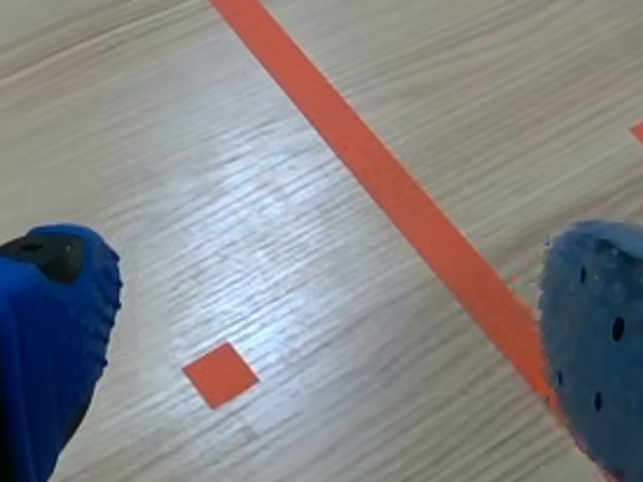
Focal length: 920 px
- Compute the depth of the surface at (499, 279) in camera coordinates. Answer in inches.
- roughly 14.2 in
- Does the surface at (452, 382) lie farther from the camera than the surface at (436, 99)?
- no
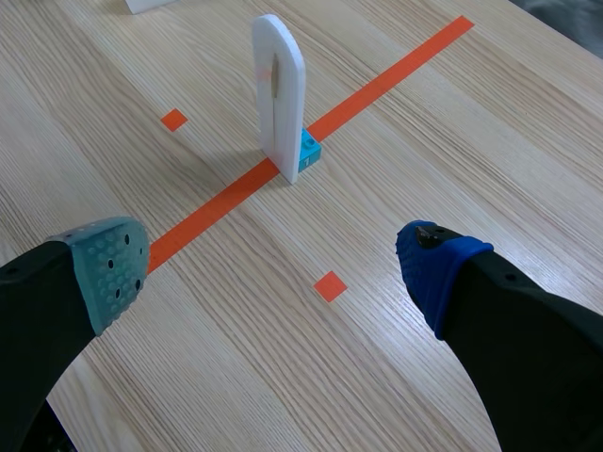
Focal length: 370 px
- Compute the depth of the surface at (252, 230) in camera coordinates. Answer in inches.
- roughly 12.4 in
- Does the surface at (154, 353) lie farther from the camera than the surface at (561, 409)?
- yes
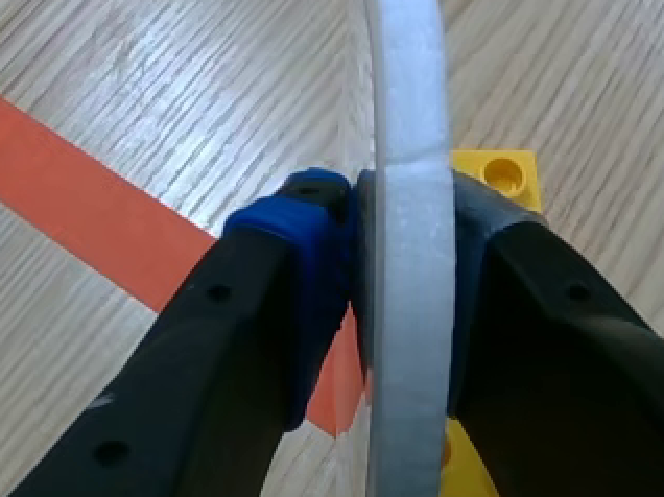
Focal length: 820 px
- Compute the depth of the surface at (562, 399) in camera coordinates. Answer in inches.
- roughly 3.1 in
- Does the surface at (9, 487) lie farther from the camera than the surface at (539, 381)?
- yes
